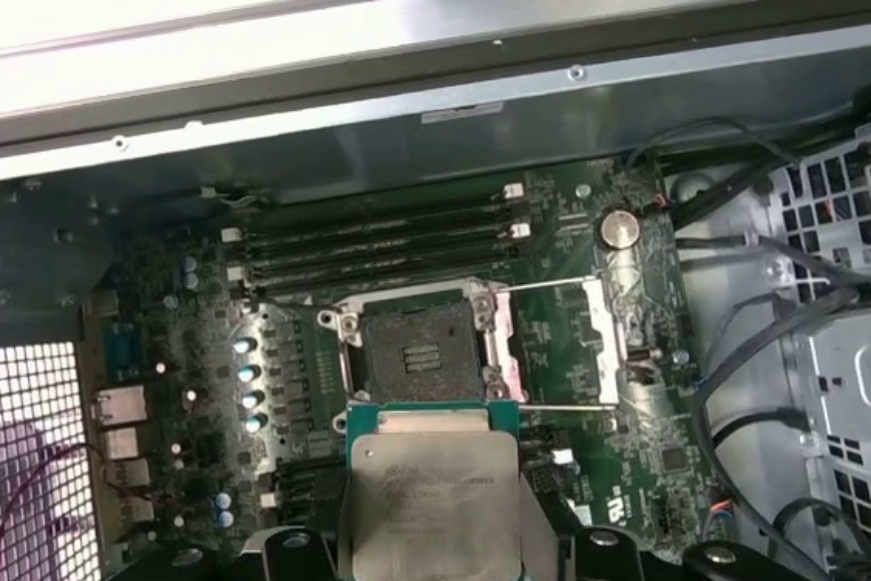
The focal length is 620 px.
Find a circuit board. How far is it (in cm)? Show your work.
Position in the image: (527, 288)
Edges: (145, 408), (692, 353)
Size in the image = sqrt((692 - 145)^2 + (408 - 353)^2) = 550 px
Real size: about 28.2 cm
Distance = focal length * real size / size in the image = 620 * 28.2 / 550 = 31.8 cm
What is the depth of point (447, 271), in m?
0.33
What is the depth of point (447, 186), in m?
0.33
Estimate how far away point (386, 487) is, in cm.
15.5
